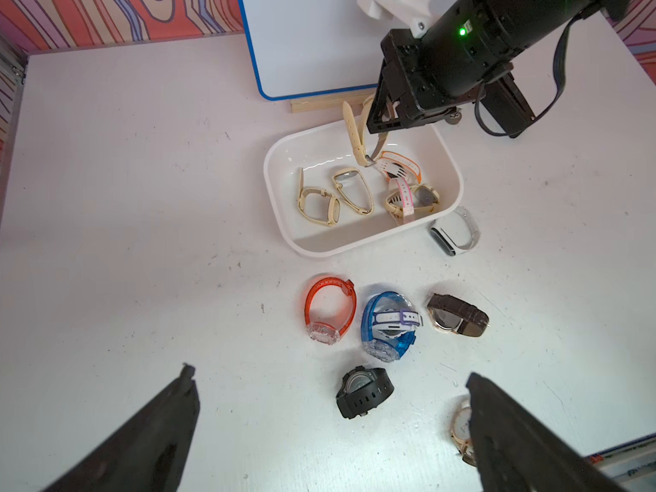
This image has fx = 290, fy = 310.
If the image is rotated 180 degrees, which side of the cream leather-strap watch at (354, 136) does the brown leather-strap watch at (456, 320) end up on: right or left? left
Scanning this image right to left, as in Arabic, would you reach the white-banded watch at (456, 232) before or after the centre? before
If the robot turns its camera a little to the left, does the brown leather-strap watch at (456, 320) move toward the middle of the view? no
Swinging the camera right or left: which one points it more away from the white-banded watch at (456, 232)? left
